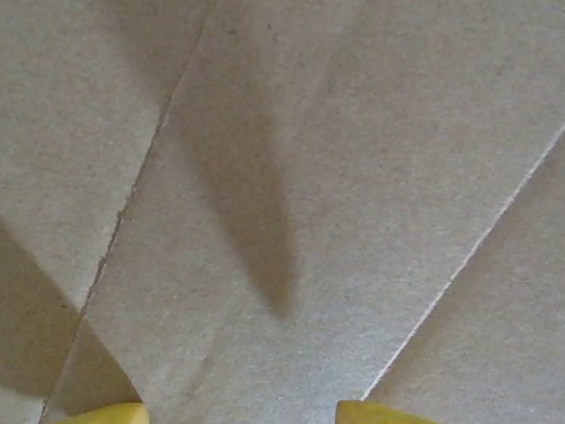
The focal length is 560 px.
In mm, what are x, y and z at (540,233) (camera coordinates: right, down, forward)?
(43, 4, 98)

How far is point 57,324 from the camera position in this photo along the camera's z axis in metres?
0.08

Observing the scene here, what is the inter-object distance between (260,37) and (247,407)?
6.3 cm

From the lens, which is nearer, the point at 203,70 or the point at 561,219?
the point at 203,70

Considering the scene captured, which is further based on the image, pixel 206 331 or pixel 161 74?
pixel 206 331

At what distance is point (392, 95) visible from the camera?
0.08 m

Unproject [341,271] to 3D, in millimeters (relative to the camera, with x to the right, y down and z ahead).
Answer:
(9, 9, 89)

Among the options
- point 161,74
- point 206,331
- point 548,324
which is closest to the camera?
point 161,74

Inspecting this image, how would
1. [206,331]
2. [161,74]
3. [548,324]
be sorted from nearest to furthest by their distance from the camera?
[161,74] → [206,331] → [548,324]

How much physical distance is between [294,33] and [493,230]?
4.9 centimetres

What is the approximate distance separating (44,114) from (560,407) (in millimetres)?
120

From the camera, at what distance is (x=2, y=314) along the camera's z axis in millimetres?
74

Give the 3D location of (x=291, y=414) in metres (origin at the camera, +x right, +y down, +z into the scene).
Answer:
(0.002, 0.037, 0.101)

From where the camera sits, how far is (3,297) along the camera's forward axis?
0.239ft

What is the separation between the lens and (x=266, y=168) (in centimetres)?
7.7

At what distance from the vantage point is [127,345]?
0.274 ft

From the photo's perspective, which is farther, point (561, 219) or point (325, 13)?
point (561, 219)

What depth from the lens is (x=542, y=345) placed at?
11.3 cm

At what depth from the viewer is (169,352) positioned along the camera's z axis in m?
0.09

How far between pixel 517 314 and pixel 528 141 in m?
0.04

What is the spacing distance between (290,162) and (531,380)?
0.08 metres

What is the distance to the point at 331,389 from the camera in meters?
0.10

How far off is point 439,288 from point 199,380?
0.142 feet
